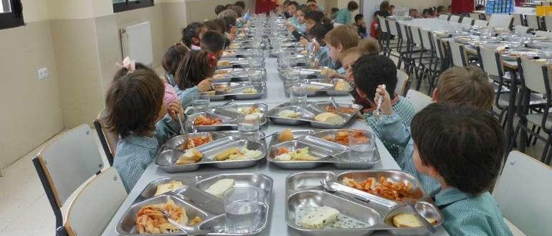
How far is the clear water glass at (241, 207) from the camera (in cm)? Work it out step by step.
Opposite edges: (241, 186), (241, 233)
Actual span across the line of sight ≈ 12.7 cm
Apparent span = 233 - 186 = 47 px
Focal length ≈ 470 px
Distance = focal length * actual span / apparent span = 470 * 12.7 / 47 = 127.0 cm
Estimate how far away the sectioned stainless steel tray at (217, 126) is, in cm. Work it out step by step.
Opposite edges: (185, 122), (237, 121)
Actual span across the line of sight ≈ 24.1 cm
Apparent span = sqrt((237 - 185)^2 + (122 - 121)^2) = 52 px
Distance = focal length * actual span / apparent span = 470 * 24.1 / 52 = 217.8 cm
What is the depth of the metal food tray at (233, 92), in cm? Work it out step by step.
Opposite edges: (208, 92), (266, 90)
Actual span across the line of sight ≈ 34.5 cm
Apparent span = sqrt((266 - 208)^2 + (92 - 90)^2) = 58 px
Distance = focal length * actual span / apparent span = 470 * 34.5 / 58 = 279.6 cm
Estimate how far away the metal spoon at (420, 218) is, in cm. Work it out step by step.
Opposite edges: (408, 199), (433, 234)
Actual span across the line of sight ≈ 11.0 cm
Apparent span = sqrt((433 - 408)^2 + (234 - 199)^2) = 43 px
Distance = focal length * actual span / apparent span = 470 * 11.0 / 43 = 120.2 cm
